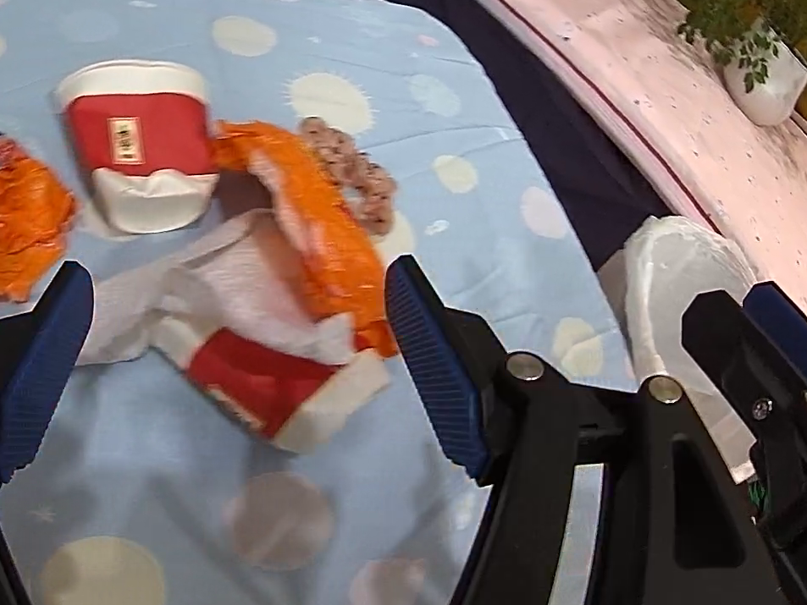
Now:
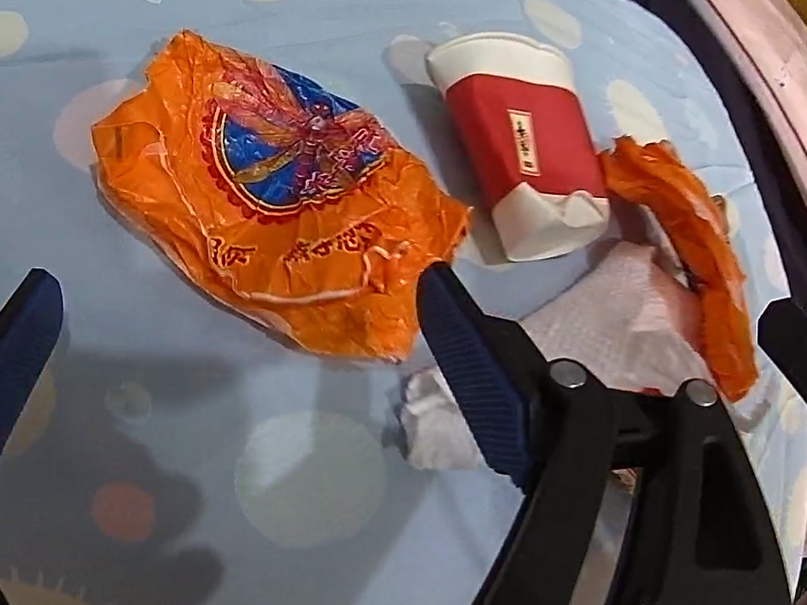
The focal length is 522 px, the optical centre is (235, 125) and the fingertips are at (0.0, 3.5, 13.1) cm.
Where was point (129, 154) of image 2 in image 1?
out of view
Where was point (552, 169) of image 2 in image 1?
[151, 157]
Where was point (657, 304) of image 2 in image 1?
[244, 254]
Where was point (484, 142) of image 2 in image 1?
[82, 145]
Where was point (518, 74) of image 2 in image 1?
[125, 90]
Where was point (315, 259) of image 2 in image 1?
out of view
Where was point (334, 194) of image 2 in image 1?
out of view
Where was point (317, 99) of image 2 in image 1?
out of view
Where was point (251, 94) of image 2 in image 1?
out of view
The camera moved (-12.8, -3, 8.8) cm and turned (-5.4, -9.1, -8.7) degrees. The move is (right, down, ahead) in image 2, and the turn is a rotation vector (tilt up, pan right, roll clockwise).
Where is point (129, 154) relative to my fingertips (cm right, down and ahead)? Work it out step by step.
Same point in image 1: out of view, so can't triangulate
Estimated depth ≈ 16.2 cm
Right of the camera = (x − centre x) × depth ÷ focal length = (129 − 235) × 16.2 ÷ 522 = -3.3 cm
Down from the camera = (y − centre y) × depth ÷ focal length = (154 − 125) × 16.2 ÷ 522 = 0.9 cm
From the fingertips = (right, down, depth) − fingertips = (-3.3, 0.9, 16.2) − (0.0, 3.5, 13.1) = (-3.3, -2.6, 3.1) cm
Between the fingers? no
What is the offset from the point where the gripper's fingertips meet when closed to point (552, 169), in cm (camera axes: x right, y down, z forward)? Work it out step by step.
Same point in image 1: (151, 157)
Lens distortion: too large to triangulate
Estimated depth ≈ 18.1 cm
Right of the camera ≈ 12.7 cm
Down from the camera ≈ 1.8 cm
From the fingertips = (right, down, depth) − fingertips = (12.7, 1.8, 18.1) − (0.0, 3.5, 13.1) = (12.7, -1.7, 5.0) cm
Between the fingers? no
